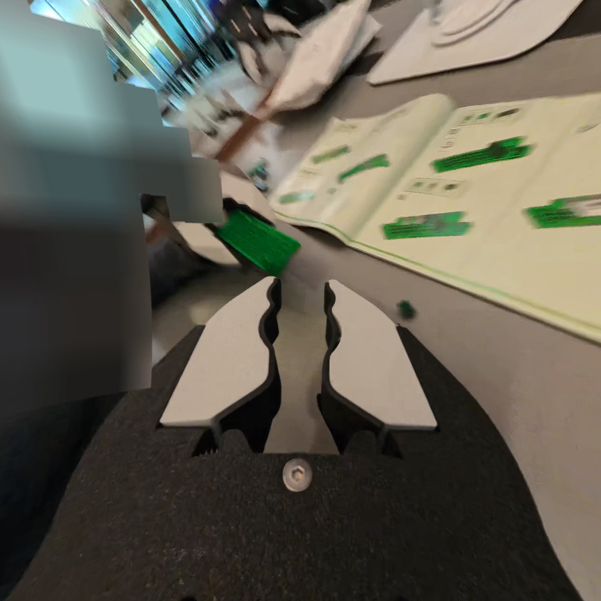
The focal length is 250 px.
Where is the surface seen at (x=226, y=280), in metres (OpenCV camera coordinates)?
(-0.102, -0.028, 0.349)

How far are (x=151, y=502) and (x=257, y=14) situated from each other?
2.966ft

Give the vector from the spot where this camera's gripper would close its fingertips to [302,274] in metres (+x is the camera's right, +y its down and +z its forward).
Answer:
(0.002, -0.019, 0.128)

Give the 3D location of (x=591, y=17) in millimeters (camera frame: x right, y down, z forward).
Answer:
(251, -244, 218)

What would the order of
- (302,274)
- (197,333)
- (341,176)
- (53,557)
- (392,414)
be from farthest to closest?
(341,176), (302,274), (197,333), (392,414), (53,557)

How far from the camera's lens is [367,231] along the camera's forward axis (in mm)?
245

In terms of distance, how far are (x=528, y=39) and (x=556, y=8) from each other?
3.5cm

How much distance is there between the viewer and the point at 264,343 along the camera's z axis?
0.086m

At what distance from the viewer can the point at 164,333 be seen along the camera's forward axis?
0.373 metres

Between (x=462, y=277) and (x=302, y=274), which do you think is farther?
(x=302, y=274)

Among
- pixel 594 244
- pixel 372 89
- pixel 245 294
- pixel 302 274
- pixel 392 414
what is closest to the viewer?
pixel 392 414

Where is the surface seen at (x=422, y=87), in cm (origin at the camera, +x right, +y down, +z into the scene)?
(14.8, -25.9, 30.6)

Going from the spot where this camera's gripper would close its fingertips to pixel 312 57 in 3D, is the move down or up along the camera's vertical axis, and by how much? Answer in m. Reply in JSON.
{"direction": "up", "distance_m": 0.413}

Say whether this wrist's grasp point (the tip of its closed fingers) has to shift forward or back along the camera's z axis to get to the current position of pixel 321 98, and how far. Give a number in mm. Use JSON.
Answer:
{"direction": "forward", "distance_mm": 311}

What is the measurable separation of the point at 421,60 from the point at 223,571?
0.486 metres

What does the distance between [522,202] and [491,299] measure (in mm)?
79

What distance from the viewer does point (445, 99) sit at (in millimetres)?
250

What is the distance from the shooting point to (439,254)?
19.4cm

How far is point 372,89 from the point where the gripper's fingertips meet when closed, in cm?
39.0

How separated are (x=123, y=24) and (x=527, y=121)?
6.370 metres

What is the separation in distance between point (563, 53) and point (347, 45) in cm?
34.3

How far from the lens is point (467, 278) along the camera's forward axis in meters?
0.175

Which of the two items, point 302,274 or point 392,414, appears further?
point 302,274

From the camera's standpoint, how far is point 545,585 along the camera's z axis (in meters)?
0.040

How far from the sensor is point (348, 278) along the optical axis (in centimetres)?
23.5

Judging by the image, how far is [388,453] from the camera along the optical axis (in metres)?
0.064

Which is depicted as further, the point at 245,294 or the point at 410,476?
the point at 245,294
